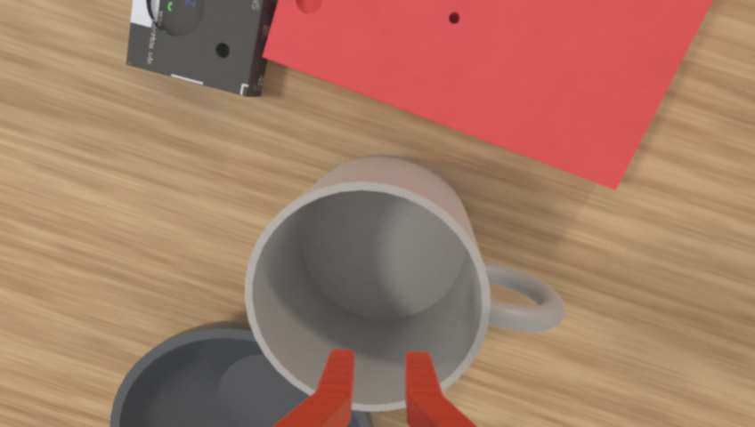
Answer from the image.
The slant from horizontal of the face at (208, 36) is 0°.
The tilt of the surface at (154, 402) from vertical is 36°.
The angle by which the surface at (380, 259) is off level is 0°.
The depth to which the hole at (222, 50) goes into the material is 0.6 centimeters.
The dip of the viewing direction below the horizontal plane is 75°.
